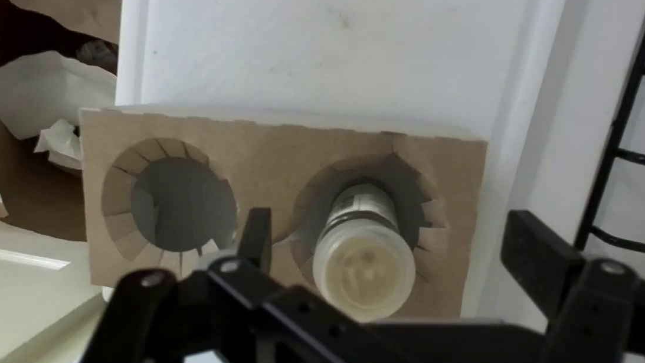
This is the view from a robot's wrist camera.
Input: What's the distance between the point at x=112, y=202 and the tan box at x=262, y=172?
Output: 9.3 cm.
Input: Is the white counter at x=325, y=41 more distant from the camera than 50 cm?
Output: No.
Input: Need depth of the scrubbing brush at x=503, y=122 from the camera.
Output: I don't see any scrubbing brush in this image.
